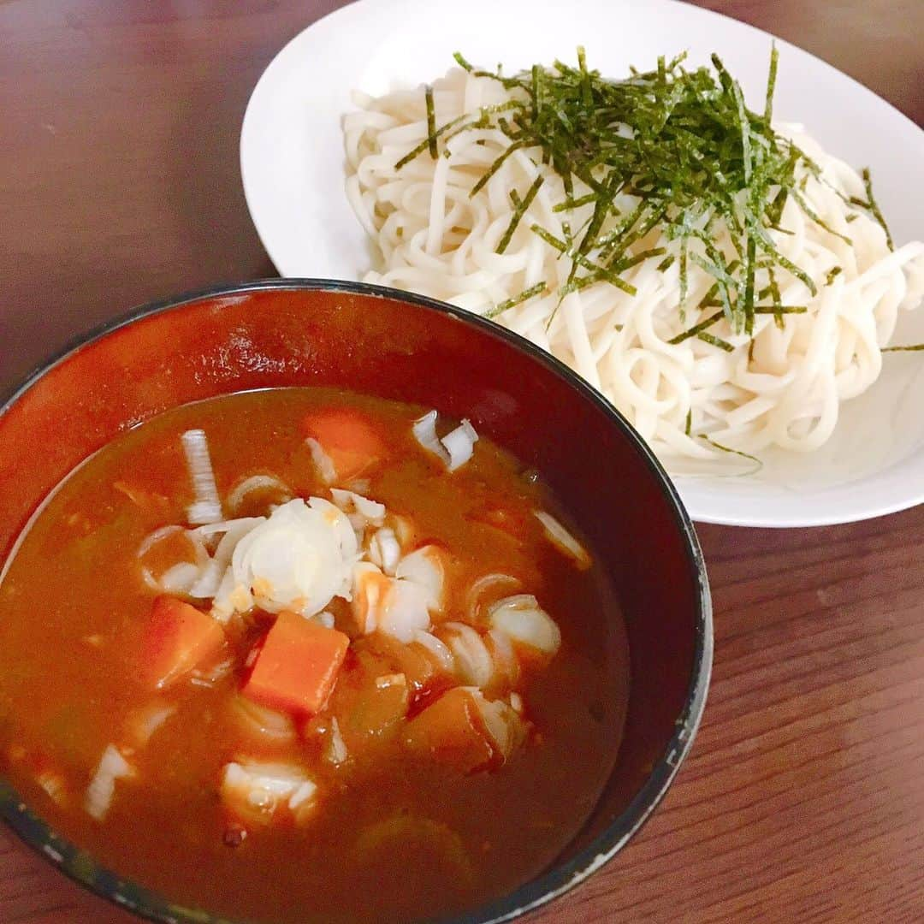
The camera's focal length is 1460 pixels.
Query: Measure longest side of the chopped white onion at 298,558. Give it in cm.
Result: Somewhere around 2.8 cm.
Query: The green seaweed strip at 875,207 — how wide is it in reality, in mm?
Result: roughly 3 mm
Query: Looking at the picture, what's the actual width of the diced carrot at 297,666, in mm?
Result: Somewhere near 17 mm.
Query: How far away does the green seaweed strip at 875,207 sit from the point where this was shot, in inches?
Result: Roughly 17.1 in from the viewpoint.
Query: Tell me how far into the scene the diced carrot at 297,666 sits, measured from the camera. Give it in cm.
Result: Roughly 25.6 cm from the viewpoint.
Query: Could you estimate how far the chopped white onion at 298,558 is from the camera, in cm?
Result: Its depth is about 26.7 cm.
